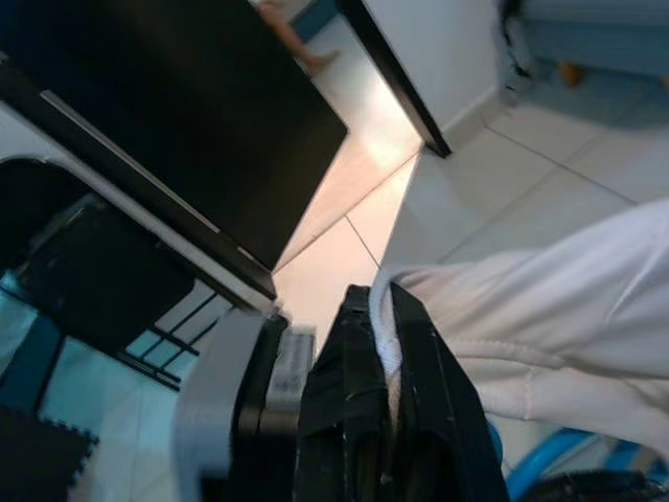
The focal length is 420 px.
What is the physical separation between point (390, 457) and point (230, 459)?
4.9 cm

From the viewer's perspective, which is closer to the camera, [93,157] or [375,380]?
[375,380]

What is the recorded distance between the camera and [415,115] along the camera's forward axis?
1.17 m

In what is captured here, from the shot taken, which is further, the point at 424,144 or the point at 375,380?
the point at 424,144

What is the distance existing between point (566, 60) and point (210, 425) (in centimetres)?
114.4

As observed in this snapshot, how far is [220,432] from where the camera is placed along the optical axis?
97mm

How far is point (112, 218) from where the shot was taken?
994 millimetres

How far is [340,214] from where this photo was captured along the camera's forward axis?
54.17 inches

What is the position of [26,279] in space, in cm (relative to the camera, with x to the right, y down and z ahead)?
(-71.9, 7.8, 98.3)

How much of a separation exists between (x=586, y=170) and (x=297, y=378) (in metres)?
1.03

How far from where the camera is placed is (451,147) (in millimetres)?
1209

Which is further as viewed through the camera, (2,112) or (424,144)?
(424,144)

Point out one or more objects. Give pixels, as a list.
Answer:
- blue hanger [543,459]
- white garment [543,313]

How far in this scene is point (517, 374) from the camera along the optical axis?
0.11 m

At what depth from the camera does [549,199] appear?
3.124 feet

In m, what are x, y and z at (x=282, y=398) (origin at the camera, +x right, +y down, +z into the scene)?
(-0.012, 0.037, 0.103)

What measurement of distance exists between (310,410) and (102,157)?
1097 millimetres

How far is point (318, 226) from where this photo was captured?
55.57 inches
